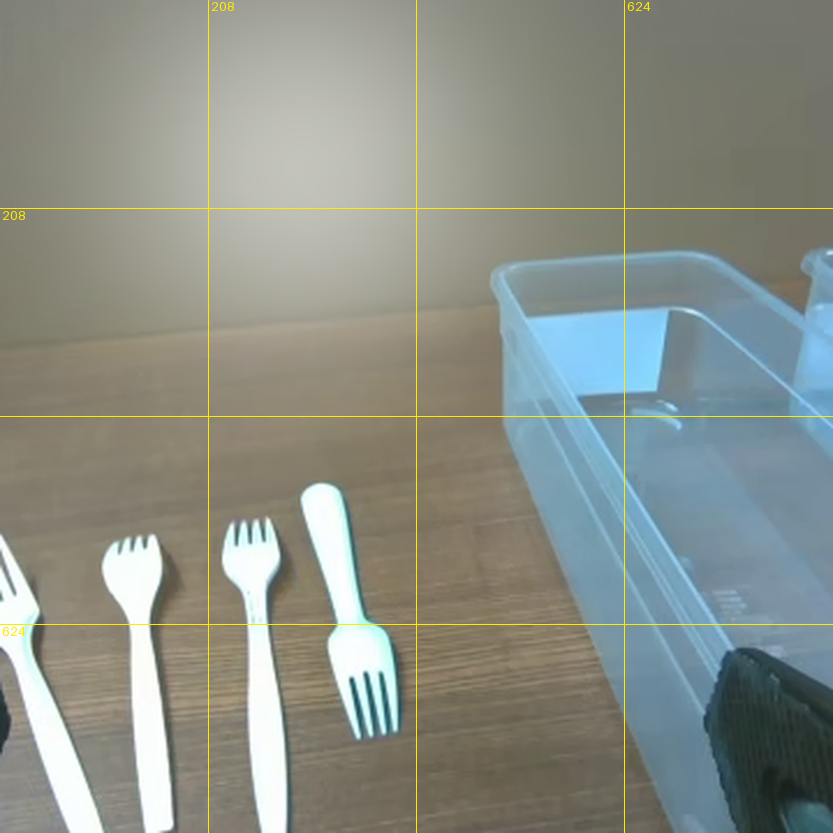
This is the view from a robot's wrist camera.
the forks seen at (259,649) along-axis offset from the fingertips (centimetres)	17.9
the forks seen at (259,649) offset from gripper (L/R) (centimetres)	left: 4.4
